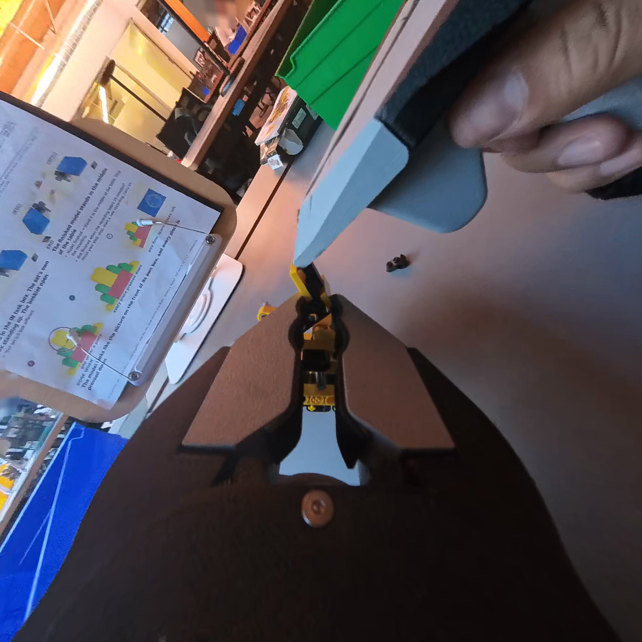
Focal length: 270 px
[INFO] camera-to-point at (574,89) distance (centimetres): 7.0
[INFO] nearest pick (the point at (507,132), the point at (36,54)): point at (507,132)
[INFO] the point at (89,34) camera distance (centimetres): 472.5
